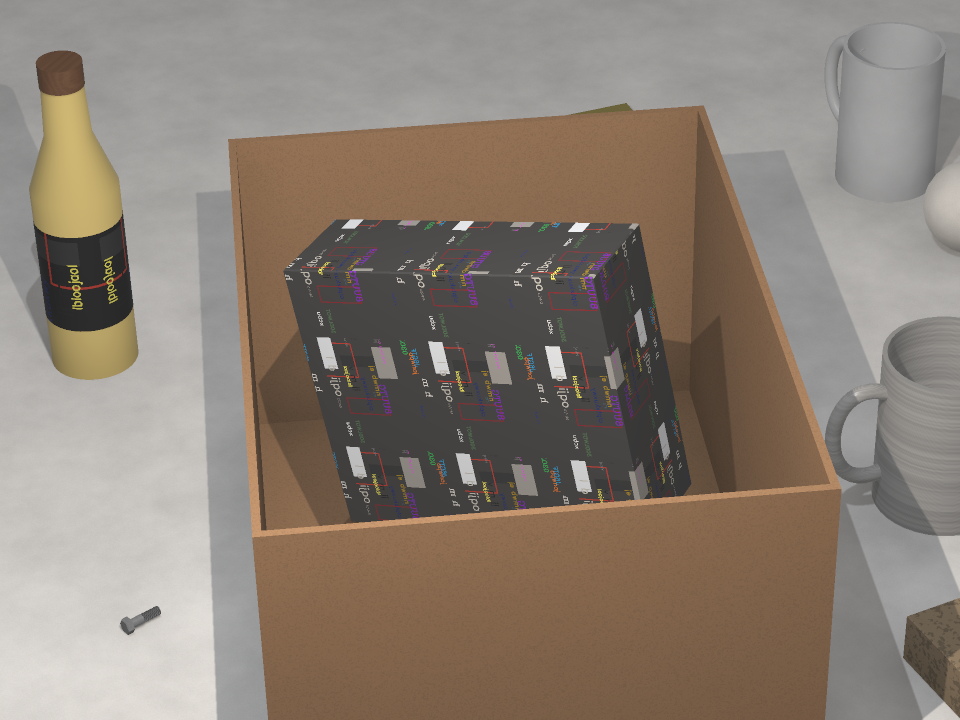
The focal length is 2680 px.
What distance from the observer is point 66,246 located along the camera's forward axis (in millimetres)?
1781

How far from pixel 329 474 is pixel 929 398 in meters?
0.392

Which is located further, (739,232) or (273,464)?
(273,464)

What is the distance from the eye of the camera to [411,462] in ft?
4.902

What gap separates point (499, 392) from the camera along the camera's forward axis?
1.441 metres

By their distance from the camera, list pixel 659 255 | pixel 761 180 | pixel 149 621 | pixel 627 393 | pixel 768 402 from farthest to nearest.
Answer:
pixel 761 180
pixel 659 255
pixel 149 621
pixel 768 402
pixel 627 393

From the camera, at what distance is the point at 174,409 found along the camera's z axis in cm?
181.2

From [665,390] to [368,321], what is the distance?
16.6cm

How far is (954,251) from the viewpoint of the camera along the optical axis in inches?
76.93

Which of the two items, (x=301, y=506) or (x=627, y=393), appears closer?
(x=627, y=393)

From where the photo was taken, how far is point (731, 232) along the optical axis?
1602 millimetres

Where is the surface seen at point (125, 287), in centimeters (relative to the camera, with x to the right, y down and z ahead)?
(-24.1, -4.9, 182.2)

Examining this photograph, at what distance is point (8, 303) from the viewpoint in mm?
1923

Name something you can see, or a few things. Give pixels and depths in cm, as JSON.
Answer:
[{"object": "mug", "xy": [886, 109], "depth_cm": 196.7}, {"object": "box", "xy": [487, 365], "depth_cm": 143.5}]

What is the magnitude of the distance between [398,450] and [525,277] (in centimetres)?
15.3

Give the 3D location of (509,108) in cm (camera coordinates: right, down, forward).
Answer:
(2.4, -20.1, 214.0)

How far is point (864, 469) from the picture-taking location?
1.691 m

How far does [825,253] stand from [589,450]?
0.570 m
